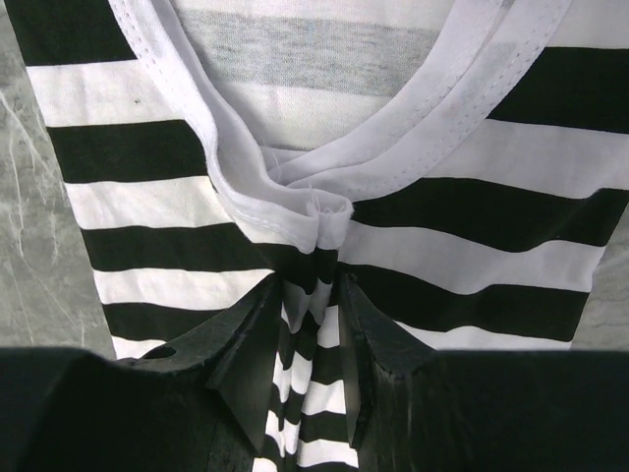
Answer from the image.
Between the surface at (364, 123) and the surface at (85, 263), the one that lies farther from the camera is the surface at (85, 263).
The surface at (85, 263) and the surface at (230, 385) are 131 mm apart.
The distance from the camera to the surface at (230, 385) is 70 mm.
Given the surface at (231, 406) and the surface at (28, 320), the farther one from the lens is the surface at (28, 320).
The camera is separated from the surface at (608, 77) by 107 mm.
